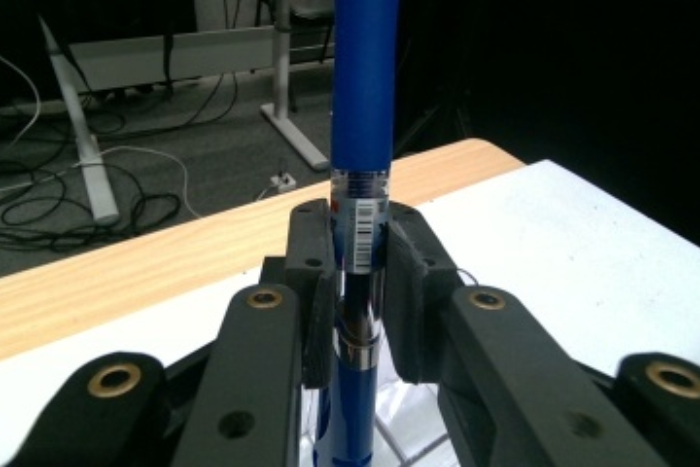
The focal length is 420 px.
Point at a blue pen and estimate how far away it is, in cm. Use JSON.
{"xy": [337, 431], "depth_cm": 11.8}
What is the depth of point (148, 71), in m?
1.46
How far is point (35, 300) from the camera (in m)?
0.32
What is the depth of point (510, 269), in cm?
36.2
